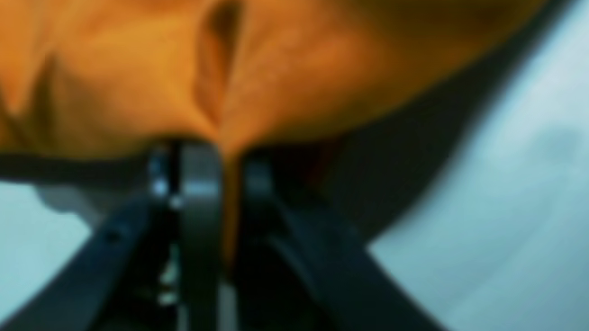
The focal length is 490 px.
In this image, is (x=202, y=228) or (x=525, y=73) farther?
(x=525, y=73)

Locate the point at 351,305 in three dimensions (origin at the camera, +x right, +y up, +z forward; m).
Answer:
(0.007, -0.019, 0.068)

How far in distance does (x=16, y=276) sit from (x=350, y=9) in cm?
13.5

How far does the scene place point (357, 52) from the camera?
108mm

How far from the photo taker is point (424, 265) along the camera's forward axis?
13.7 centimetres

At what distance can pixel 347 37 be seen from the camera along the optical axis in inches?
4.25

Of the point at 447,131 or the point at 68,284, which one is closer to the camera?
the point at 68,284

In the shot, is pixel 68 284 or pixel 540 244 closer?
pixel 68 284

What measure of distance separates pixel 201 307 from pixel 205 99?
0.154 ft

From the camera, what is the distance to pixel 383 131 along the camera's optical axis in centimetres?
14.8

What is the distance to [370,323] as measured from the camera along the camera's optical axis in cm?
6.4

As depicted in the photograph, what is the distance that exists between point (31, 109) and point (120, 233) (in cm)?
6.7

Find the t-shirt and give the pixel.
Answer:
(2, 32)

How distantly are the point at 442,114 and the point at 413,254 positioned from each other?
4.0 cm

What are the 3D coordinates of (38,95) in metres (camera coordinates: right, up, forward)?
(-0.069, 0.019, 0.126)

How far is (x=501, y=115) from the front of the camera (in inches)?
5.68

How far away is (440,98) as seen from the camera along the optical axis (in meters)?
0.148

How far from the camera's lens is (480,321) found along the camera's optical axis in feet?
0.433
